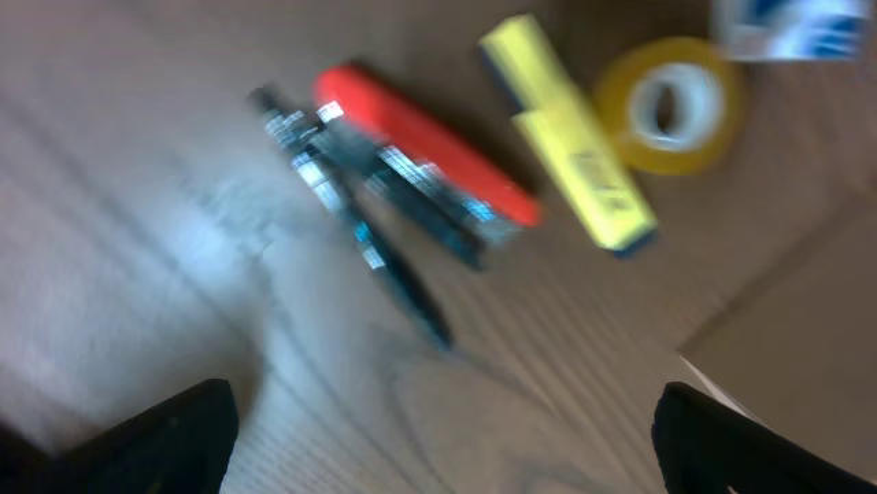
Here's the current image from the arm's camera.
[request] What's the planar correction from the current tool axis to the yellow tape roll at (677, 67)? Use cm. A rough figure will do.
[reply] Move 10 cm to the right and 6 cm up.
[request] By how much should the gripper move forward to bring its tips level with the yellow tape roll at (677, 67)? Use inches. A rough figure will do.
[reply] The yellow tape roll at (677, 67): 5 in.
